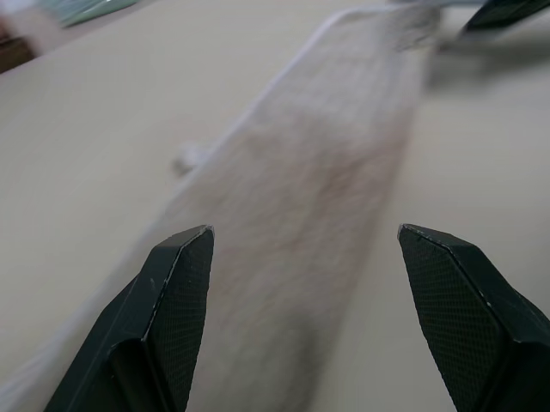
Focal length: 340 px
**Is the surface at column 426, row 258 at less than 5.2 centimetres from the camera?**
nope

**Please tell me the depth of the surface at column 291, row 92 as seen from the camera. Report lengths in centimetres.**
26.3 centimetres

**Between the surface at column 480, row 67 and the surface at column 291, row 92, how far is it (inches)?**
6.0 inches

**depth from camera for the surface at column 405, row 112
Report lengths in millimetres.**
235 millimetres

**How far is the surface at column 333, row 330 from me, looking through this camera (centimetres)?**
13.6 centimetres

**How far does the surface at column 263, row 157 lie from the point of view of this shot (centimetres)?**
20.7 centimetres

